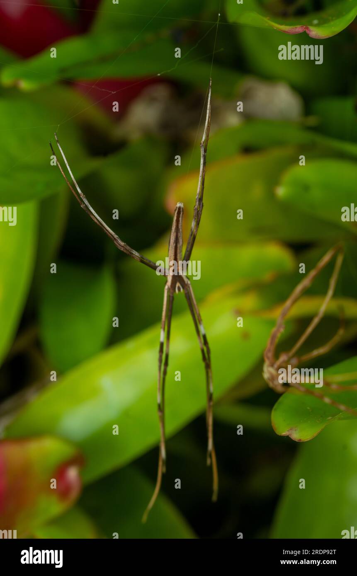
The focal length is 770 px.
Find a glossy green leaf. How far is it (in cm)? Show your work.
Pixel: (137, 383)
Endpoints: (10, 436), (271, 321)
Apparent span = √((271 - 10)² + (436 - 321)²) = 285 px
True span ≈ 8.1 cm
Depth = focal length · true span / apparent span = 770 · 8.1 / 285 = 21.9 cm
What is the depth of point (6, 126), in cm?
20.7
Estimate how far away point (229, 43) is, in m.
0.235
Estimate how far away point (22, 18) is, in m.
0.233
